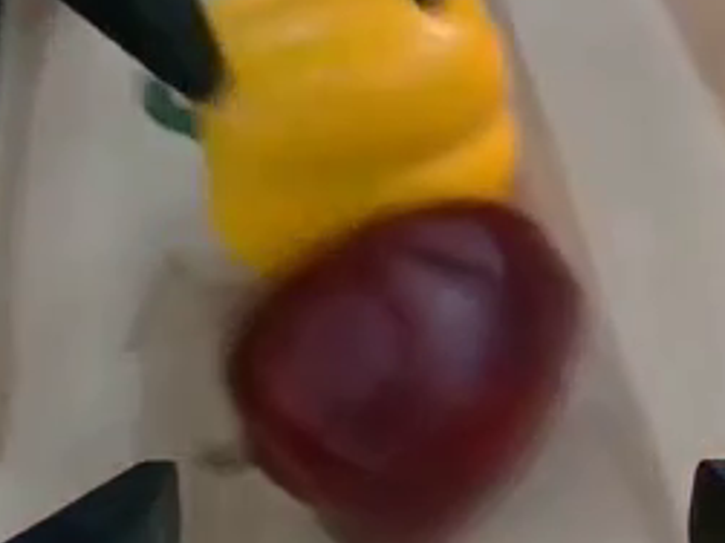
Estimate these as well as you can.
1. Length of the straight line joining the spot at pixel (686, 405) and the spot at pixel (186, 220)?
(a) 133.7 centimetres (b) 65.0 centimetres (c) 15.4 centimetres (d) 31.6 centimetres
c
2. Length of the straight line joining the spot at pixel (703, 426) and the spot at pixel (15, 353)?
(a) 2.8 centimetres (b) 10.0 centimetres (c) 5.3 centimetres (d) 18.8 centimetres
d
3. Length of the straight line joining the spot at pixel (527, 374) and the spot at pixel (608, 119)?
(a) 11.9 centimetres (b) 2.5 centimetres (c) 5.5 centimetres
a
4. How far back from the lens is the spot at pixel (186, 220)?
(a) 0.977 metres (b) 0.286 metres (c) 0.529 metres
b
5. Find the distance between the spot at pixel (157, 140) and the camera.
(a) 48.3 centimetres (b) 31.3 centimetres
b
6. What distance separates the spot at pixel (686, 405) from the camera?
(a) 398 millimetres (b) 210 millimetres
b
